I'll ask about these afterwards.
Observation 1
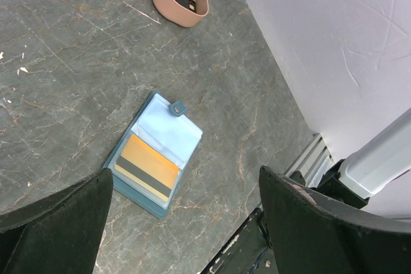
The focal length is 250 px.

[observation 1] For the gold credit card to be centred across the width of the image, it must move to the right.
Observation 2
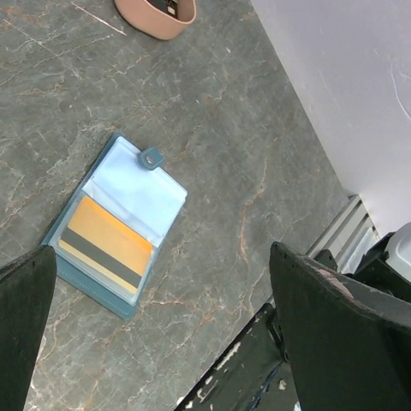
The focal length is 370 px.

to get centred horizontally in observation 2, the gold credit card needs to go right.
